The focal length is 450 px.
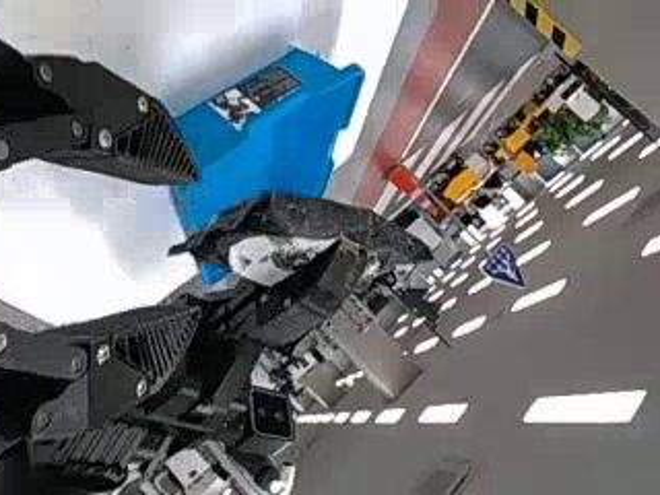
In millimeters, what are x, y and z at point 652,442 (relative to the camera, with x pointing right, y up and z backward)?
(1899, -1150, -2552)

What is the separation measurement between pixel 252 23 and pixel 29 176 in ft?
0.755

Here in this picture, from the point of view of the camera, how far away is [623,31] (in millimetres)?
1984

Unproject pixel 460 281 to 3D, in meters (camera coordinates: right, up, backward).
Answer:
(2.578, -0.670, -8.721)

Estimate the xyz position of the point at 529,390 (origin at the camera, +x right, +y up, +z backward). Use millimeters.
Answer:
(1847, -1333, -4078)

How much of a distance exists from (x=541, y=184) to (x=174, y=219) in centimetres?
1014.2

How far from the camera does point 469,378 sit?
5223mm

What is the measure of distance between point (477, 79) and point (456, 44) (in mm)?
1410

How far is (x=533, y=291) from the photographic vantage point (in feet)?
19.148

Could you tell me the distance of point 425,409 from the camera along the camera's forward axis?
541.9 cm

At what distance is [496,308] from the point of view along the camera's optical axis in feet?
21.062

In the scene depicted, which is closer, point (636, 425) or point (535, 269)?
point (636, 425)

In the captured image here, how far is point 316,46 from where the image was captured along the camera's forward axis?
51.3 centimetres

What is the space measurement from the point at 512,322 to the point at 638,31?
416.1cm

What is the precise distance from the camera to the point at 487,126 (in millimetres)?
7923

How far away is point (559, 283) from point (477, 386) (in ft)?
5.598

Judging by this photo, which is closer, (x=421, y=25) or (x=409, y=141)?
(x=421, y=25)

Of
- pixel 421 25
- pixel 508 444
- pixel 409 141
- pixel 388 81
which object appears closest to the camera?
pixel 421 25

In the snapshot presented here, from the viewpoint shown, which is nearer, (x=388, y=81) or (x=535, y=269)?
(x=388, y=81)

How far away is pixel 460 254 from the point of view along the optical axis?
30.706 feet

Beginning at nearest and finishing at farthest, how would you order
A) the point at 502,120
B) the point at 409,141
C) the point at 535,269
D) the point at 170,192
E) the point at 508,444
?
the point at 170,192 < the point at 508,444 < the point at 409,141 < the point at 535,269 < the point at 502,120

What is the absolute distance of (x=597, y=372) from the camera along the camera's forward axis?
3515mm

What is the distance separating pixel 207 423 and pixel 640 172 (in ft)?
26.649
